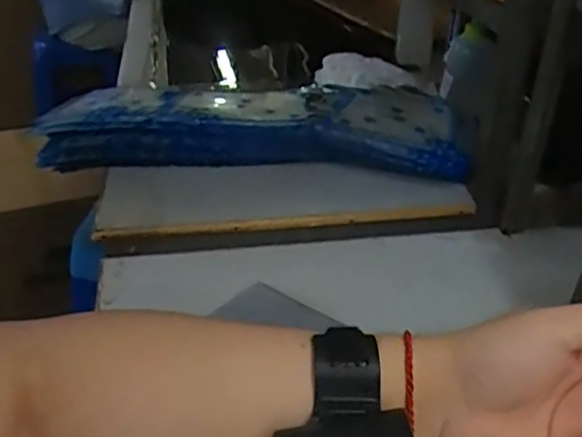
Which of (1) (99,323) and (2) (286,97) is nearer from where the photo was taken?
(1) (99,323)

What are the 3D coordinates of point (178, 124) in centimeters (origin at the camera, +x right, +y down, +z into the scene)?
(-12.0, -10.1, 64.8)

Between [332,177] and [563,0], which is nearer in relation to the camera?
[563,0]

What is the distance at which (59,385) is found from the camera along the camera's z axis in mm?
317

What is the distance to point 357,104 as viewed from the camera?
72.3cm

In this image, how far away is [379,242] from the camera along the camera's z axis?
0.560 meters

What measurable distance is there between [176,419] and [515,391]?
7.08 inches

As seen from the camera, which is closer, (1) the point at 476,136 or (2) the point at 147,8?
(1) the point at 476,136

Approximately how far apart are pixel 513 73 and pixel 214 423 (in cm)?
42.0

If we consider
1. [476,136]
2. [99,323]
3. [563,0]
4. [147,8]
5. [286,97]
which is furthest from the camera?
[147,8]

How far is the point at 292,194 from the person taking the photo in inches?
27.00

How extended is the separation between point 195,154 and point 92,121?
0.116 metres

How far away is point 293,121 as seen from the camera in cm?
66.9

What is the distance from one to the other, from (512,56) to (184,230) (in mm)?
341

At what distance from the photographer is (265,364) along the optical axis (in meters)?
0.340

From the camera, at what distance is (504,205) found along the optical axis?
1.949 feet

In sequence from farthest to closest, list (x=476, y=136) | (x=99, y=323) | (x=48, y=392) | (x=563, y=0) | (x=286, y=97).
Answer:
(x=286, y=97) → (x=476, y=136) → (x=563, y=0) → (x=99, y=323) → (x=48, y=392)

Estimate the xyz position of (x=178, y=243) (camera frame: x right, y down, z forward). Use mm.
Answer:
(-103, 23, 557)

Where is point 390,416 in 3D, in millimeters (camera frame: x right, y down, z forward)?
(51, 101, 311)

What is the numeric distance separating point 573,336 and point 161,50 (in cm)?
95.6

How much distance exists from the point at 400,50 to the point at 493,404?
2.639 ft

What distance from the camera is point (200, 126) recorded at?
2.142 ft

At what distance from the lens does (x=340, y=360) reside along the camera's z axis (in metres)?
0.333
